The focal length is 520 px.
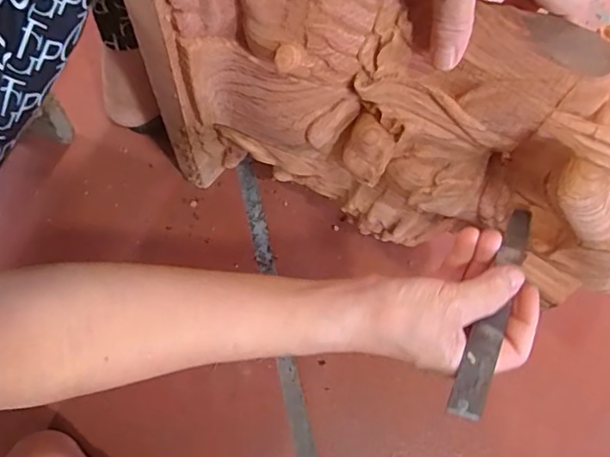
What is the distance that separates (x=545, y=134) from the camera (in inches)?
12.16

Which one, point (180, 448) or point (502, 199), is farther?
point (180, 448)

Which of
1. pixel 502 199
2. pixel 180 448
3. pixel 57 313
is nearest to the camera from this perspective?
pixel 57 313

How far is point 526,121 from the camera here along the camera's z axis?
311 millimetres

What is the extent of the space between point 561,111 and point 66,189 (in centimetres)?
50.3

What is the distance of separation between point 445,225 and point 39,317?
1.180 ft

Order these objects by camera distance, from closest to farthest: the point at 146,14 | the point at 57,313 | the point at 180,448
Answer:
the point at 57,313
the point at 146,14
the point at 180,448

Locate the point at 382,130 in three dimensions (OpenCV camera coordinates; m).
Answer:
(0.053, -0.068, 0.363)

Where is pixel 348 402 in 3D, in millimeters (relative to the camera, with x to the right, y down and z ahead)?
(43, 176, 531)

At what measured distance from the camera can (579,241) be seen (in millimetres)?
340

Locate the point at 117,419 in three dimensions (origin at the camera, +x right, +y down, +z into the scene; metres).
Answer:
(-0.187, 0.190, 0.516)

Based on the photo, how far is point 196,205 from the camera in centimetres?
59.1

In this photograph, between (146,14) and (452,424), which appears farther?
(452,424)

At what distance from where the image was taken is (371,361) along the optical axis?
542 mm

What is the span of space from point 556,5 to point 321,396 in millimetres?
399

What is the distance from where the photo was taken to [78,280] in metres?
0.30

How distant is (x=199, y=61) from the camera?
370 millimetres

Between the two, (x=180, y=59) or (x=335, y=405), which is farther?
(x=335, y=405)

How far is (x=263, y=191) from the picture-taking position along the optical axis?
1.988 feet

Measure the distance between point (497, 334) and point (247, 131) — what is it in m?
0.26

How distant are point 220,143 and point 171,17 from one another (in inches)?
7.06

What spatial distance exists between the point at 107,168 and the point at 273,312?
0.38 metres

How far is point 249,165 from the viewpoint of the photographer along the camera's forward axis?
0.61m
